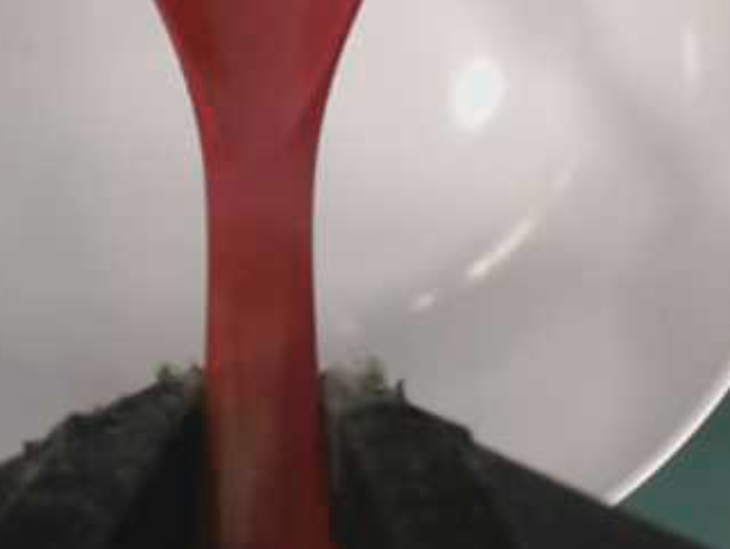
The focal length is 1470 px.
**How much is the distance from the spot at x=622, y=180 to the spot at x=508, y=404 in metres?**
About 0.043 m

**Measure how far the spot at x=629, y=262 and the spot at x=41, y=273 are from each other. [metres]**
About 0.106 m

**I want to know how far the spot at x=123, y=105 is from the camera. [metres]**
About 0.283 m

**how far away is the spot at x=656, y=60 from the camera in this shot
[metres]**
About 0.248 m

**I'd like the distance from the camera to the spot at x=450, y=311. [metres]**
About 0.275 m

